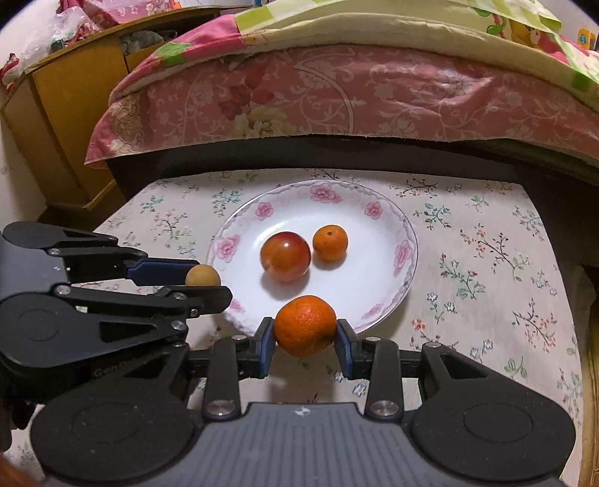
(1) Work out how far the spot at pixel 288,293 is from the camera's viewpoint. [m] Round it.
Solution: 0.23
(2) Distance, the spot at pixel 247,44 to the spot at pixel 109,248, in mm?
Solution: 268
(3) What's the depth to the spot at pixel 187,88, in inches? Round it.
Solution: 12
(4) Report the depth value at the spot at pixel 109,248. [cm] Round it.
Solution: 14
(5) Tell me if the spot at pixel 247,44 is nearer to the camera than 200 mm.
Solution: No.
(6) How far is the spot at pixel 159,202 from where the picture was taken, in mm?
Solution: 361
